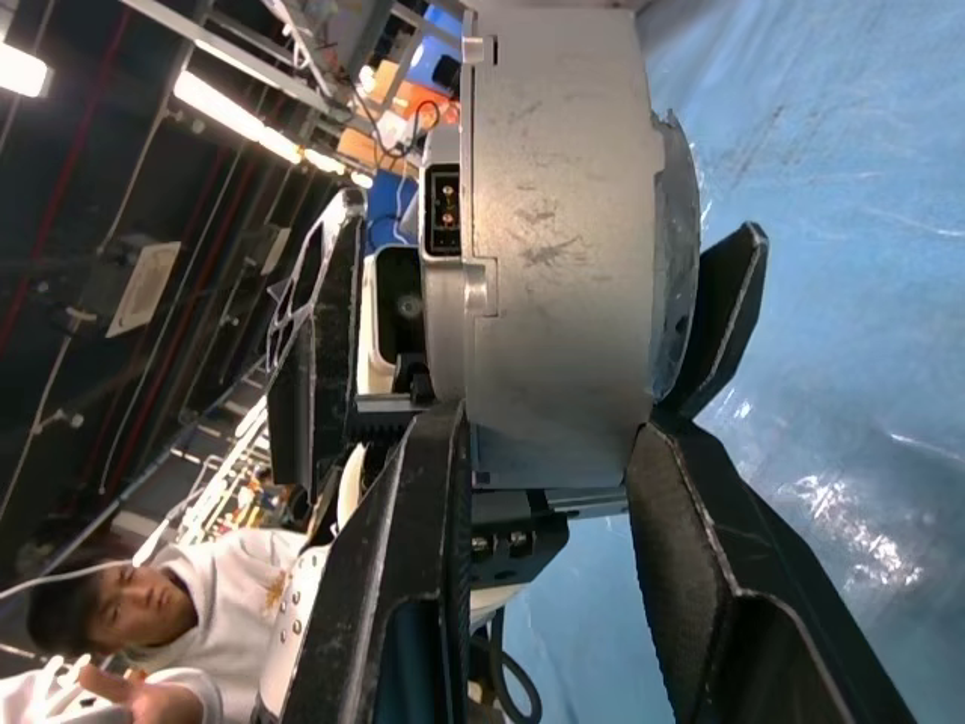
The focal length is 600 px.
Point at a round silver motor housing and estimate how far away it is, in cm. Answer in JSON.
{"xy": [561, 255], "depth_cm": 8.3}
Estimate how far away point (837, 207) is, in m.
0.267
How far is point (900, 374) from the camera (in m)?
0.198
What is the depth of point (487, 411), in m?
0.089
